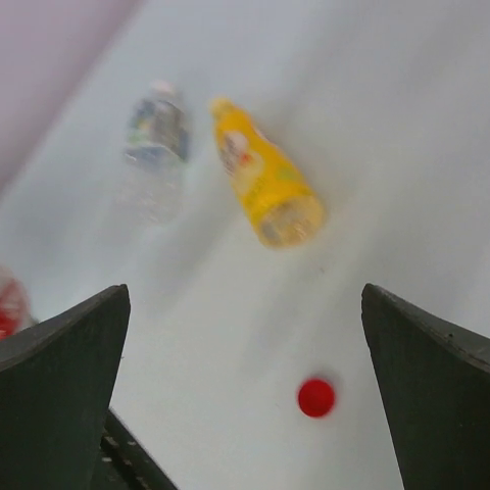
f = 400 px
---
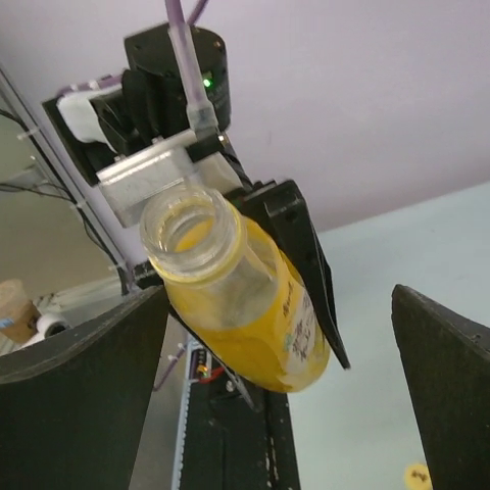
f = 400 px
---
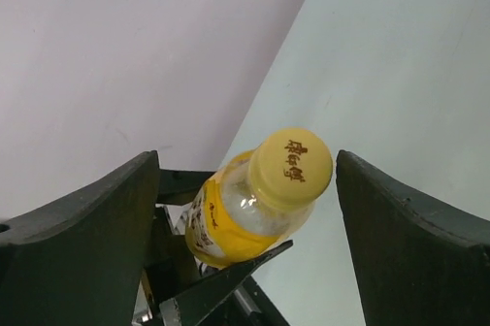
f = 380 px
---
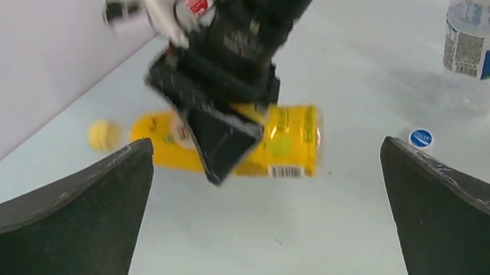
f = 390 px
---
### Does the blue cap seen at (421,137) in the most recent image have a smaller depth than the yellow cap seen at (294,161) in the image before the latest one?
nope

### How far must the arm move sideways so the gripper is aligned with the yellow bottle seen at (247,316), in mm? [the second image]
12 to the left

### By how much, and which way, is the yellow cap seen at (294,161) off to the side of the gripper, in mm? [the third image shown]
19 to the right

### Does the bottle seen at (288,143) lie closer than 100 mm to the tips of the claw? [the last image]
nope

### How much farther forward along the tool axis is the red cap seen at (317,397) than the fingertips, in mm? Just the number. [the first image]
34

